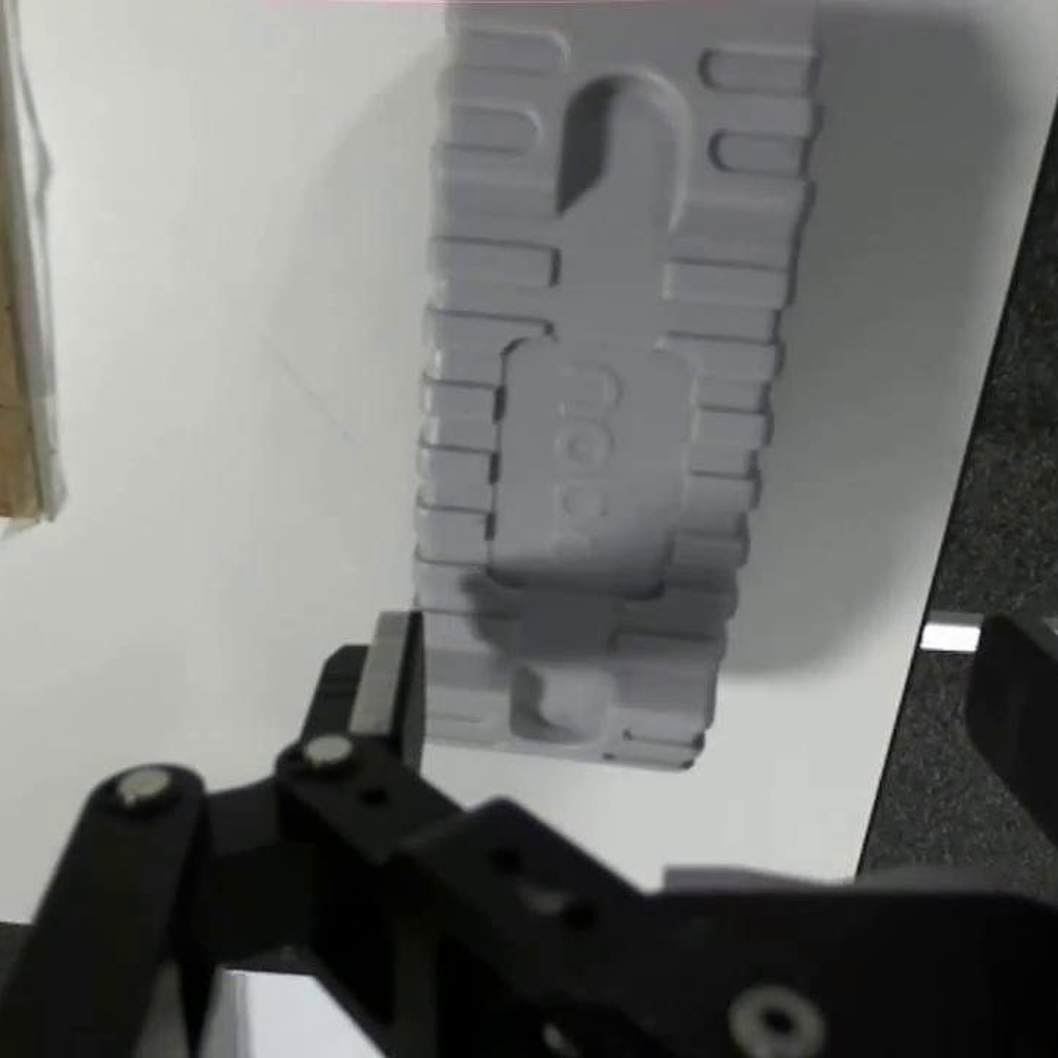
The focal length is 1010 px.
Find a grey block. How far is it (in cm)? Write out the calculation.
Pixel: (629, 112)
Endpoints: (430, 360), (769, 387)
Span in pixels = √((769 - 430)² + (387 - 360)²) = 340 px
Actual span ≈ 4.9 cm
Distance = focal length · actual span / span in pixels = 1010 · 4.9 / 340 = 14.6 cm
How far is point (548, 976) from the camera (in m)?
0.08
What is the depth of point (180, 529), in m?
0.22
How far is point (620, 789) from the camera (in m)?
0.24
